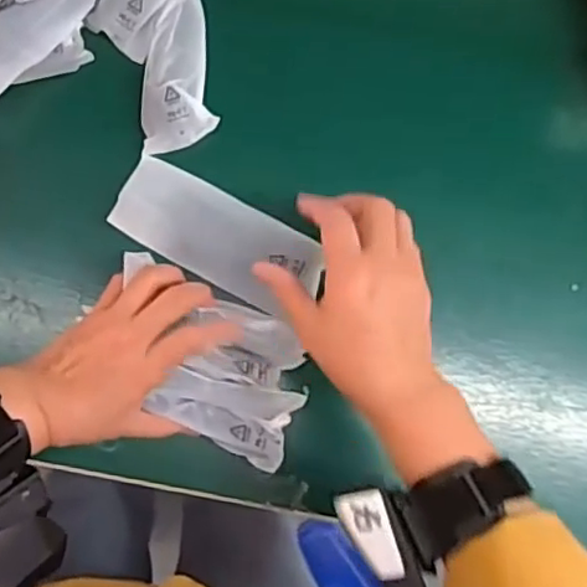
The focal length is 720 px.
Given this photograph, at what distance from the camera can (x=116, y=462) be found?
20.23 inches

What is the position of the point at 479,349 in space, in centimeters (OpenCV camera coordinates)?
(12.6, 3.5, 58.1)

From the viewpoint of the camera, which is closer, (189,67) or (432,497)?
(432,497)

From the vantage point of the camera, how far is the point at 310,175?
566 mm

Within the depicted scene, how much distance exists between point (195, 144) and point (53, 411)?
0.721ft

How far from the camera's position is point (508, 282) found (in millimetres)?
592

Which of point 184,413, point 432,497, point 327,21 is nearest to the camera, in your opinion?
point 432,497

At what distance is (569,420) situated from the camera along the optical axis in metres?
0.59

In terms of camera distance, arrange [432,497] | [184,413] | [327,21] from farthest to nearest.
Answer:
[327,21] → [184,413] → [432,497]

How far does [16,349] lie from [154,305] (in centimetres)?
12.0

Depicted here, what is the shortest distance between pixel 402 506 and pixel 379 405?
0.05 meters

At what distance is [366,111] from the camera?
585 millimetres

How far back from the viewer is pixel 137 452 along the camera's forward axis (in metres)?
0.52

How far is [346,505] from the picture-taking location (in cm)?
44.1

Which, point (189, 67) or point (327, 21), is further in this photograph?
point (327, 21)

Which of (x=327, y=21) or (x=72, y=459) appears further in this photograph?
(x=327, y=21)

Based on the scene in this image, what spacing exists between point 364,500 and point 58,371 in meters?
0.19

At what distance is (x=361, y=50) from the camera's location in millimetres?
585

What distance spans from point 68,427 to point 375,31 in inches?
15.13

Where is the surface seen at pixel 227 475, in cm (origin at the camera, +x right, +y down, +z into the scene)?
(-5.2, 12.6, 53.4)

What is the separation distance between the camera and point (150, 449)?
519 millimetres

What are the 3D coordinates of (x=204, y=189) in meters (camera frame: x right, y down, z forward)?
(-0.066, -0.076, 0.516)

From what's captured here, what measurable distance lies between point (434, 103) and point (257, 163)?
0.15 m
